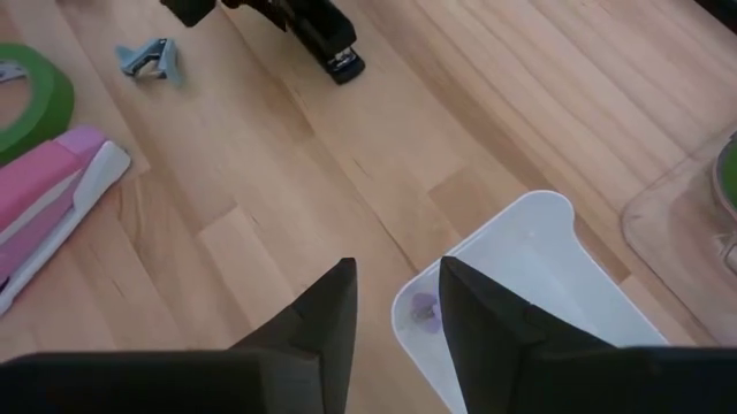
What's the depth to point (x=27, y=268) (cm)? 30.2 cm
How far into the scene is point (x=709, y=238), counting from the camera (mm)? 306 mm
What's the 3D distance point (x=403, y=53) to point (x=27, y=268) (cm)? 37.6 cm
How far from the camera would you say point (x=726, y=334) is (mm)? 285 mm
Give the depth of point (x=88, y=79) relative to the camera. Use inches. 14.4 in
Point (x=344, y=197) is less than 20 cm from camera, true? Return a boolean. False
